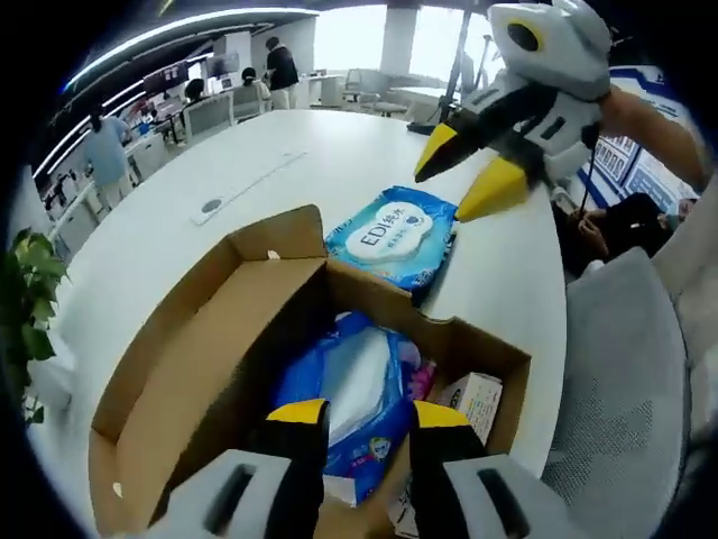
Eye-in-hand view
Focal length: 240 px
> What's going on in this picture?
Yellow-tipped grippers are held over a white table in an office, with one reaching into an open cardboard box of packaged goods.
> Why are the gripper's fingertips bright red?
They're not red; they're yellow.
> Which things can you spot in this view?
I can see an open cardboard box, blue packs, a small white carton, yellow-tipped grippers, a white table, a plant, a grey chair and some people.
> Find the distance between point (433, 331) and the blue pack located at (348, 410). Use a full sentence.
The Euclidean distance from point (433, 331) to the blue pack located at (348, 410) measures 7 centimeters.
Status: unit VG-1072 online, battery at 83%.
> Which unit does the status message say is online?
The unit reported online is VG-1072.
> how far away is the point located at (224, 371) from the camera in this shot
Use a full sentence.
The point located at (224, 371) is at a depth of 11 centimeters.
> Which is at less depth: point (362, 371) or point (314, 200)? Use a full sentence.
Between point (314, 200) and point (362, 371), the nearer to the camera turns out to be point (362, 371).
